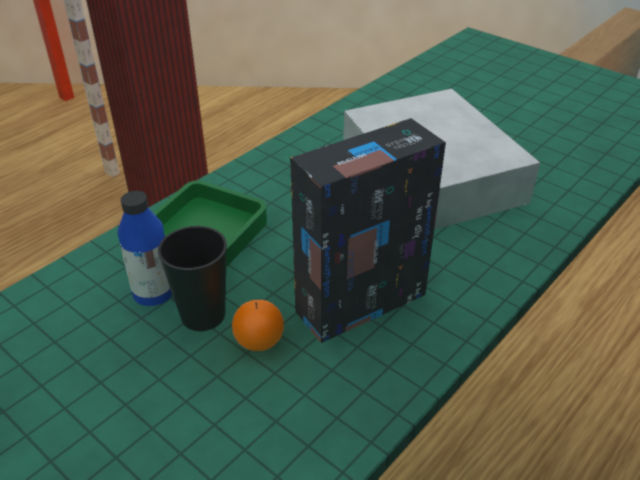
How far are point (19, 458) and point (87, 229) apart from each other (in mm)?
1785

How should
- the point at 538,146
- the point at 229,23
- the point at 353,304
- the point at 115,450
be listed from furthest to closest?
the point at 229,23 > the point at 538,146 > the point at 353,304 > the point at 115,450

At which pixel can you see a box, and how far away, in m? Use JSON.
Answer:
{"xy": [364, 225], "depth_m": 0.745}

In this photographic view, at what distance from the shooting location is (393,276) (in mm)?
827

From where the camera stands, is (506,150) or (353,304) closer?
(353,304)

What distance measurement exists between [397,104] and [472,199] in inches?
9.28

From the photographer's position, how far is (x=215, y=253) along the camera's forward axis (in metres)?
0.830

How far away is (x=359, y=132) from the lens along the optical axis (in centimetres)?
107.3

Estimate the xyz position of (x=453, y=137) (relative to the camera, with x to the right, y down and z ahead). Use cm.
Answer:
(20.4, -15.6, 104.7)

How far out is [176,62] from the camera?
6.781 ft

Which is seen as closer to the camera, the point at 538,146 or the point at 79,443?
the point at 79,443

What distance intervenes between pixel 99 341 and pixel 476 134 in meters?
0.623

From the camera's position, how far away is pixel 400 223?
30.59 inches

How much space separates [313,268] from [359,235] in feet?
0.210

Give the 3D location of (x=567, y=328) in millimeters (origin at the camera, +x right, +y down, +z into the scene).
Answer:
(734, 262, 2033)

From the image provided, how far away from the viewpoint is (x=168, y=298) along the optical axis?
0.882 m

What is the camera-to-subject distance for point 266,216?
99.8 centimetres

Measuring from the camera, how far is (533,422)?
1.779 m
